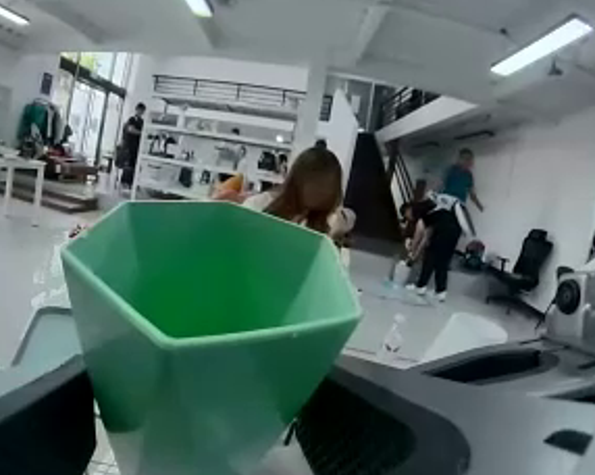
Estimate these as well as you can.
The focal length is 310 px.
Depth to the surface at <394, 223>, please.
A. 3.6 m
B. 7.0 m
B. 7.0 m
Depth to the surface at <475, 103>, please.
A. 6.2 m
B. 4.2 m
B. 4.2 m
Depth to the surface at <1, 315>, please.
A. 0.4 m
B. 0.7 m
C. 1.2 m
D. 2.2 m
C. 1.2 m
